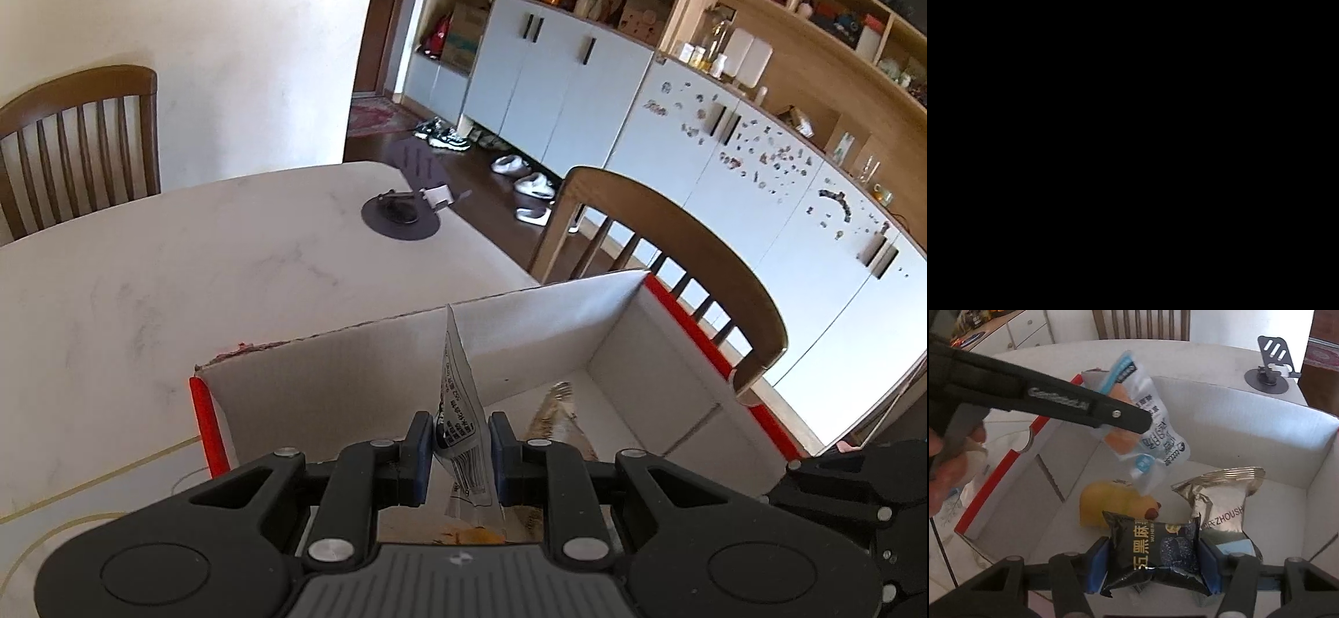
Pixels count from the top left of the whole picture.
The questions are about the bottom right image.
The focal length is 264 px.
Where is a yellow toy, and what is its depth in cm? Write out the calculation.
Pixel: (1108, 503)
Edge pixels: (1079, 506), (1159, 503)
Apparent span = sqrt((1159 - 1079)^2 + (506 - 503)^2) = 80 px
True span: about 7.9 cm
Distance from the camera = focal length * true span / apparent span = 264 * 7.9 / 80 = 26.1 cm
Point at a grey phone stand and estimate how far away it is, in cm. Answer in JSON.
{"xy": [1274, 360], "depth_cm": 36.4}
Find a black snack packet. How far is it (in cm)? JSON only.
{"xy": [1158, 555], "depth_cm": 12.6}
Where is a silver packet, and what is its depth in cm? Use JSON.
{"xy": [1218, 497], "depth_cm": 23.1}
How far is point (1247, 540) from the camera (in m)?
0.174
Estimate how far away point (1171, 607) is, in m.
0.219
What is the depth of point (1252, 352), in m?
0.490
